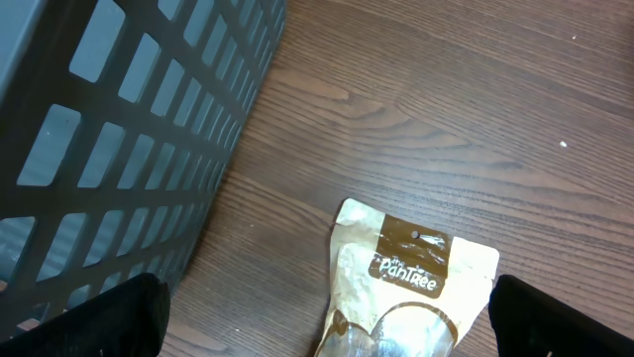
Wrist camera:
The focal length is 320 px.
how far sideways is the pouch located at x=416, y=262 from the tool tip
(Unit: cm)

right by 9.3 cm

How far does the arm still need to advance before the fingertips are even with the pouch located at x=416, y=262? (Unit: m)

about 0.168 m

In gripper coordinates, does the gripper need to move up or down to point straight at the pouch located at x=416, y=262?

down

